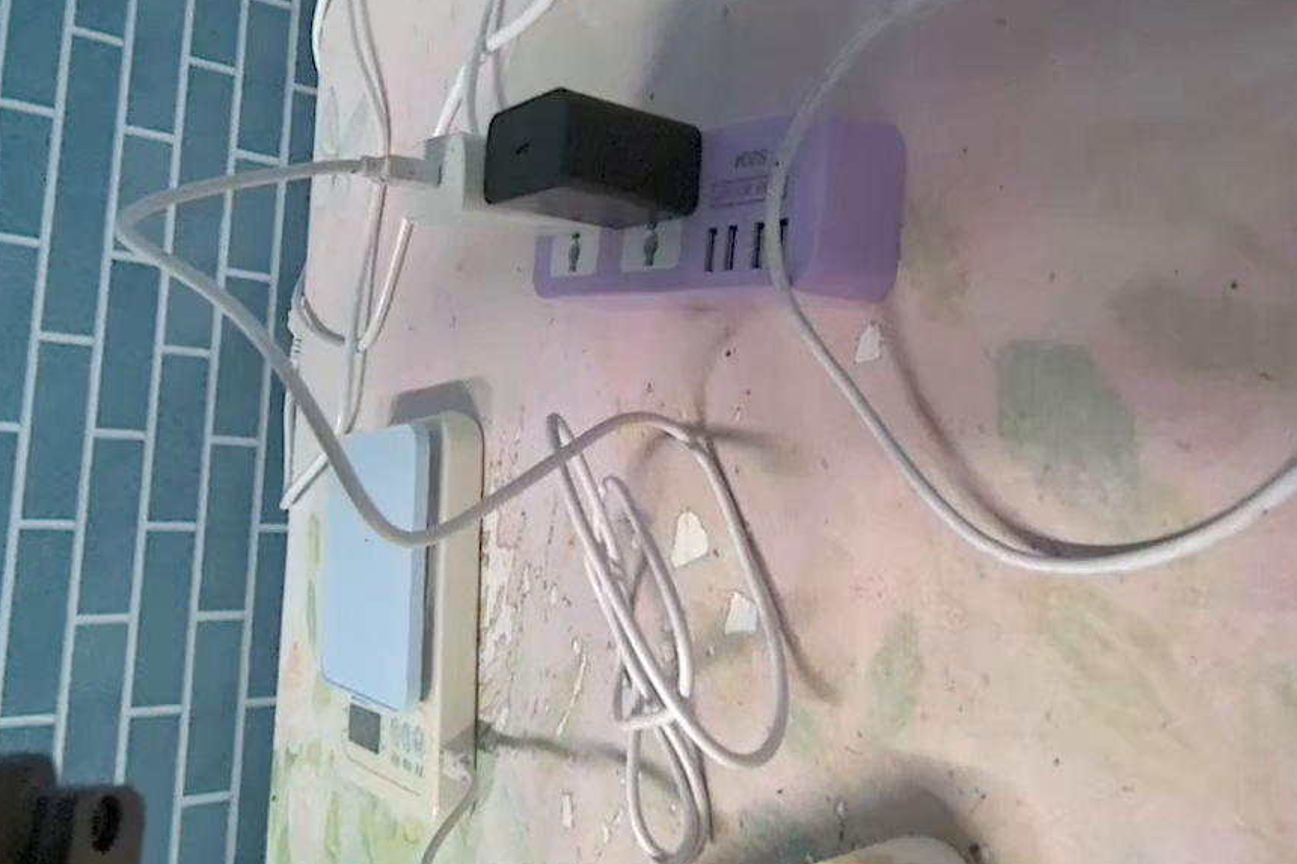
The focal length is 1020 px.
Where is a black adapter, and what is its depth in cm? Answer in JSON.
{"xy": [581, 159], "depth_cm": 29.7}
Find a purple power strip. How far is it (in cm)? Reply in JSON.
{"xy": [702, 252], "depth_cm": 31.5}
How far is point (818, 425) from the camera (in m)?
0.309
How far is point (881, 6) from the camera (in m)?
0.307
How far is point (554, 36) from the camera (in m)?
0.477
